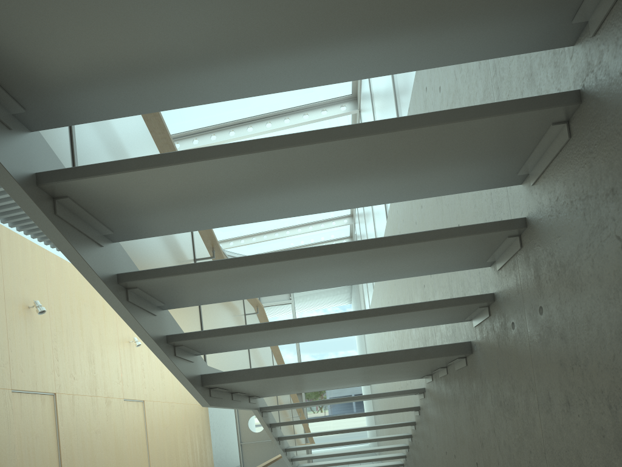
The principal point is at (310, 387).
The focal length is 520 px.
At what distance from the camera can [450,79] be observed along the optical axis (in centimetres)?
261

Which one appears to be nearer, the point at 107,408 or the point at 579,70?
the point at 579,70

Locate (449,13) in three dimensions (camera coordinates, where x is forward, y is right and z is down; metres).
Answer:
(1.21, 0.33, -0.88)

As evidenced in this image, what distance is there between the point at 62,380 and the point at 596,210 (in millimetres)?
7405

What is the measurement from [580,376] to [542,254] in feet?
1.48

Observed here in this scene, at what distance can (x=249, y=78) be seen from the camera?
1.35m

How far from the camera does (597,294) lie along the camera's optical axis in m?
1.41

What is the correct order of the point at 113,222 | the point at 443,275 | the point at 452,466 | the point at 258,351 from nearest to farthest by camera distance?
the point at 113,222
the point at 443,275
the point at 452,466
the point at 258,351

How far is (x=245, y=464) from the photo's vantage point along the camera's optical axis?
583 inches

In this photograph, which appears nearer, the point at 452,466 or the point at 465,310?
the point at 465,310

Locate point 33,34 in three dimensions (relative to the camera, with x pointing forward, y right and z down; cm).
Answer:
(113, -61, -77)

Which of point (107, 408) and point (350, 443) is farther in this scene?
point (107, 408)

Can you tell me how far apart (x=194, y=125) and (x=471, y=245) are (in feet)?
24.3

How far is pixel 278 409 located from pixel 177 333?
89.0 inches

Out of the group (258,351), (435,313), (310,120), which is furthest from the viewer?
(310,120)

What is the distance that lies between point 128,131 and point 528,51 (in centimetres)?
169

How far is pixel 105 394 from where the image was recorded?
28.3 feet

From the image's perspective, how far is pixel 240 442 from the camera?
48.4 feet

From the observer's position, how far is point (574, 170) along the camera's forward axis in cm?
145

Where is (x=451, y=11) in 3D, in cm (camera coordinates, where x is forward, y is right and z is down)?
(120, 33, -88)

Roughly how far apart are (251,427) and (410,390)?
34.7 feet

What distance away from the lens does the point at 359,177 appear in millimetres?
1648

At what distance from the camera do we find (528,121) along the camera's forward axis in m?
1.43
